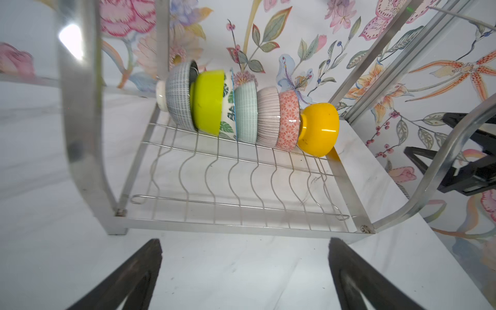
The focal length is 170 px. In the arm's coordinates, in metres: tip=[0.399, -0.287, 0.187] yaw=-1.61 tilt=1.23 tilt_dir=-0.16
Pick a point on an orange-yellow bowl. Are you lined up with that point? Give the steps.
Orange-yellow bowl: at (318, 128)
Where the gripper would land, going straight down: (199, 292)
Error right in the picture ≈ 0.174 m
Error up in the picture ≈ 0.229 m
Picture right, in the arm's axes = (cos(yaw), sin(yaw)) = (cos(-1.61), sin(-1.61)) = (-0.039, -0.999)
Picture up, in the arm's axes = (-sin(yaw), cos(yaw)) = (0.999, -0.039)
Move = error right × picture right + error up × picture up = 0.174 × (-0.039, -0.999) + 0.229 × (0.999, -0.039) = (0.222, -0.183) m
Goal = tip + move = (0.399, -0.287) + (0.222, -0.183) = (0.621, -0.470) m
Length of the move = √(0.222² + (-0.183)²) = 0.288 m
Lined up (within 0.02 m)? 0.288 ≥ 0.02, so no
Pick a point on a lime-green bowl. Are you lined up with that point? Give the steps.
Lime-green bowl: at (208, 102)
Where the gripper would land, going straight down: (199, 292)
Error right in the picture ≈ -0.035 m, ignoring height (the point only appears right of the landing spot because of the viewpoint)
Error up in the picture ≈ 0.205 m
Picture right, in the arm's axes = (cos(yaw), sin(yaw)) = (cos(-1.61), sin(-1.61)) = (-0.039, -0.999)
Picture up, in the arm's axes = (-sin(yaw), cos(yaw)) = (0.999, -0.039)
Move = error right × picture right + error up × picture up = -0.035 × (-0.039, -0.999) + 0.205 × (0.999, -0.039) = (0.206, 0.027) m
Goal = tip + move = (0.399, -0.287) + (0.206, 0.027) = (0.605, -0.260) m
Length of the move = √(0.206² + 0.027²) = 0.208 m
Lined up (within 0.02 m)? 0.208 ≥ 0.02, so no
